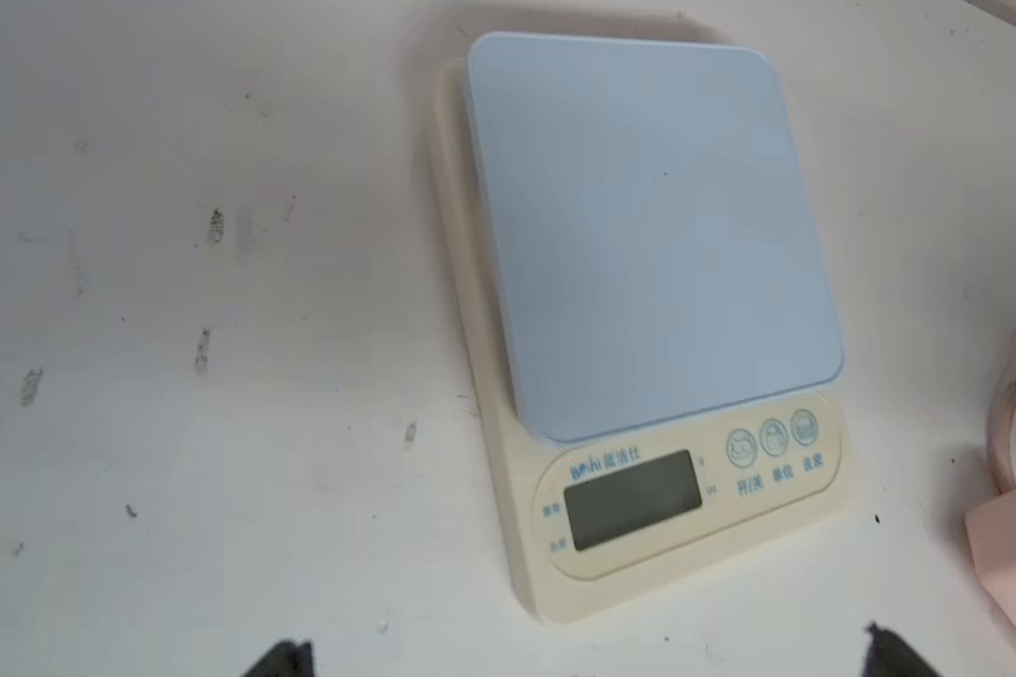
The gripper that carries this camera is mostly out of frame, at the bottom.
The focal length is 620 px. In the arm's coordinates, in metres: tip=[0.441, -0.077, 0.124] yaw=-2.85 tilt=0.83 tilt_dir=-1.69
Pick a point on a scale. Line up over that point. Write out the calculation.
Scale: at (649, 316)
Where the gripper would land: (435, 585)
Error right in the picture ≈ 0.057 m
Error up in the picture ≈ 0.077 m
Picture right, in the arm's axes = (cos(yaw), sin(yaw)) = (cos(-2.85), sin(-2.85)) = (-0.958, -0.287)
Picture up, in the arm's axes = (-sin(yaw), cos(yaw)) = (0.287, -0.958)
Move = error right × picture right + error up × picture up = 0.057 × (-0.958, -0.287) + 0.077 × (0.287, -0.958) = (-0.033, -0.090) m
New position = tip + move = (0.441, -0.077) + (-0.033, -0.090) = (0.408, -0.167) m
Length of the move = √((-0.033)² + (-0.090)²) = 0.096 m
Already lined up (within 0.02 m)? 0.096 ≥ 0.02, so no
